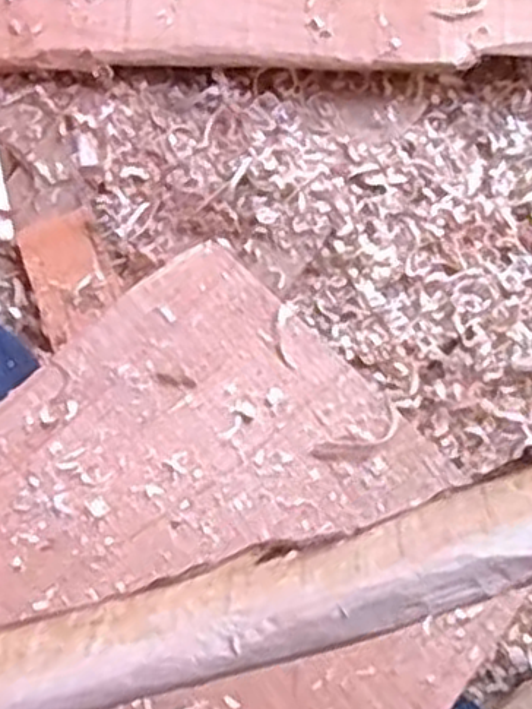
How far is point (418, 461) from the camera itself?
41.2 cm

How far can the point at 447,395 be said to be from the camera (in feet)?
1.872

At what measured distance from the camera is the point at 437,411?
569 millimetres

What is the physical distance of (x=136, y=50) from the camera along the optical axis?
58.5cm

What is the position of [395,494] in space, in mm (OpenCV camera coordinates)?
(51, 55, 404)

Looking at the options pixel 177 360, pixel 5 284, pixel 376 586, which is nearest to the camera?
pixel 376 586

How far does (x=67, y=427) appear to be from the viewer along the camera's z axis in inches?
15.00

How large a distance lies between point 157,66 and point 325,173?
12.2 centimetres

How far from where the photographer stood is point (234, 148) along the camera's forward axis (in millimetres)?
597

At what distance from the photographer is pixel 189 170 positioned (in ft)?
1.947

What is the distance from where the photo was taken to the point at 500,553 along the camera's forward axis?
0.170m

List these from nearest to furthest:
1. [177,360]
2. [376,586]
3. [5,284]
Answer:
[376,586] < [177,360] < [5,284]

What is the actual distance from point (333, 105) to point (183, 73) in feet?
0.309

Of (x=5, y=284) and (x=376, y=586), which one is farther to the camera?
(x=5, y=284)

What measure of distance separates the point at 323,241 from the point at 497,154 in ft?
0.391

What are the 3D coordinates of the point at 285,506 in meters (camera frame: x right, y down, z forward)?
(0.007, 0.058, 0.393)

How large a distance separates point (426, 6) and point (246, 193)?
5.98 inches

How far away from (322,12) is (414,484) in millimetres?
307

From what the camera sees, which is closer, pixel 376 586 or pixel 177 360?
pixel 376 586

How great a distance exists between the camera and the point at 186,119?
0.599 meters

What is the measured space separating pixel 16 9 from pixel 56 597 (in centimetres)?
38.2

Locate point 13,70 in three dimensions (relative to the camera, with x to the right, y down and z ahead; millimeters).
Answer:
(-155, -174, 599)
